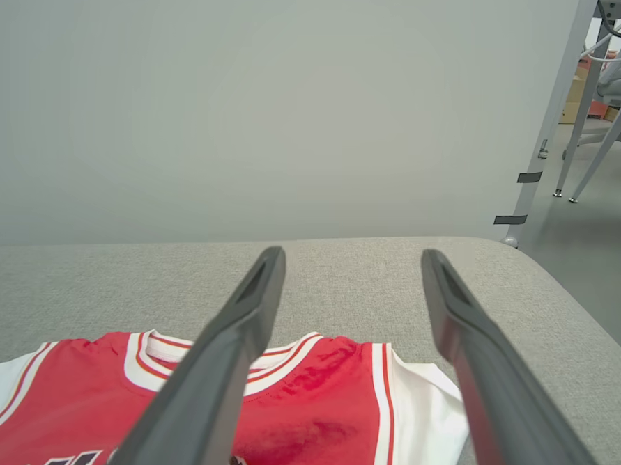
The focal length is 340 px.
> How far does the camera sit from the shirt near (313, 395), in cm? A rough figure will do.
The shirt near (313, 395) sits about 25 cm away.
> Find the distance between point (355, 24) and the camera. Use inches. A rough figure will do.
Roughly 20 in.
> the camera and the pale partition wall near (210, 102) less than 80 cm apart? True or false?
true
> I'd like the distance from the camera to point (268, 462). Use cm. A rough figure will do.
About 21 cm.
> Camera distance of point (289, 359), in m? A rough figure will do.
It's roughly 0.28 m from the lens.
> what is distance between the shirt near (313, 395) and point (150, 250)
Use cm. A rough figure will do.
About 31 cm apart.
